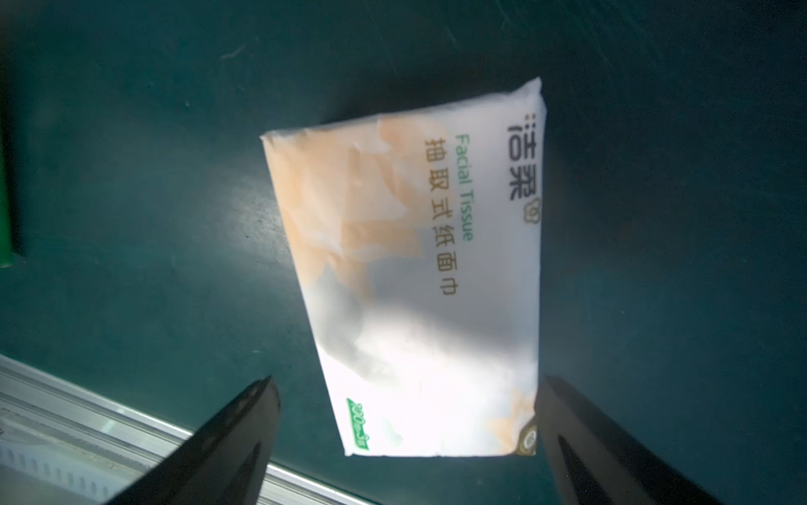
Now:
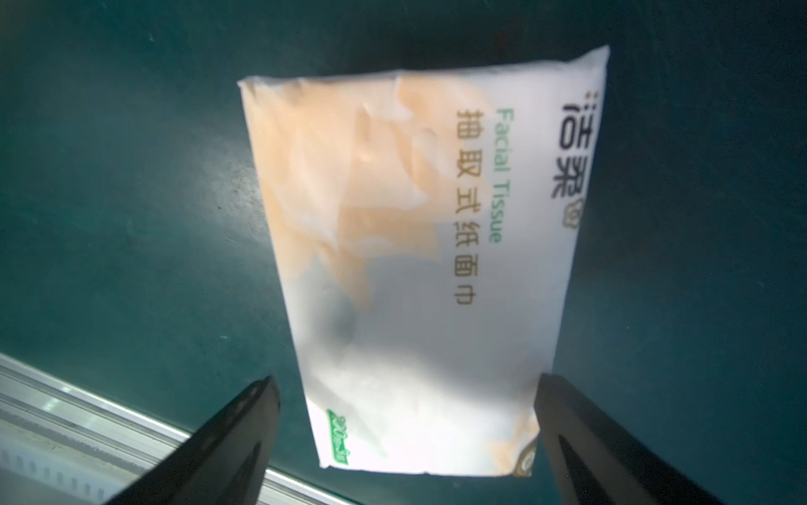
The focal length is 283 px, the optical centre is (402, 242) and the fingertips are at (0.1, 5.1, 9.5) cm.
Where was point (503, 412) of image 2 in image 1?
[499, 390]
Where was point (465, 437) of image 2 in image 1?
[468, 416]
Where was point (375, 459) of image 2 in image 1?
[391, 445]
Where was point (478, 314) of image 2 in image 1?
[462, 301]
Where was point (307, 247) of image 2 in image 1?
[320, 257]
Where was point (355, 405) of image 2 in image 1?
[369, 391]
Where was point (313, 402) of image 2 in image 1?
[335, 394]
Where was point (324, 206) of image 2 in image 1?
[330, 224]
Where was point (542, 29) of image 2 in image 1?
[505, 60]
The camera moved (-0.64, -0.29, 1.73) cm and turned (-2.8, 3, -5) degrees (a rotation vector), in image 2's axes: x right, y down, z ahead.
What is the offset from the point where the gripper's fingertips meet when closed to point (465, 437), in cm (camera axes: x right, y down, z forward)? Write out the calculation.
Same point in image 1: (468, 416)
Lens distortion: small
Without the rotation = (468, 416) rotated by (2.8, -3, 5) degrees = (437, 400)
Shift in y = 400 - 437 = -37 px
Pixels from centre = 400 - 242 = 158 px
Depth = (focal length × move down - pixels from centre × move ahead) / shift = (283 × (-0.29) - 158 × 1.73) / (-37) = (-82.07 - 273.34) / (-37) = -355.41 / (-37) = 9.6 cm
Right of the camera ≈ 2.2 cm
Down from the camera ≈ 6.2 cm
From the fingertips = (right, down, depth) - fingertips = (2.2, 6.2, 9.6) - (0.1, 5.1, 9.5) = (2.1, 1.1, 0.1) cm
Between the fingers? maybe
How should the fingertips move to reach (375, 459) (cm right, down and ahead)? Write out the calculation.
Same point in image 1: (391, 445)
Lens distortion: small
Without the rotation = (391, 445) rotated by (2.8, -3, 5) degrees = (360, 423)
Shift in y = 423 - 459 = -36 px
Pixels from centre = 423 - 242 = 181 px
Depth = (focal length × move down - pixels from centre × move ahead) / shift = (283 × (-0.29) - 181 × 1.73) / (-36) = (-82.07 - 313.13) / (-36) = -395.2 / (-36) = 11.0 cm
Right of the camera ≈ -1.0 cm
Down from the camera ≈ 7.9 cm
From the fingertips = (right, down, depth) - fingertips = (-1.0, 7.9, 11.0) - (0.1, 5.1, 9.5) = (-1.1, 2.8, 1.5) cm
Between the fingers? no
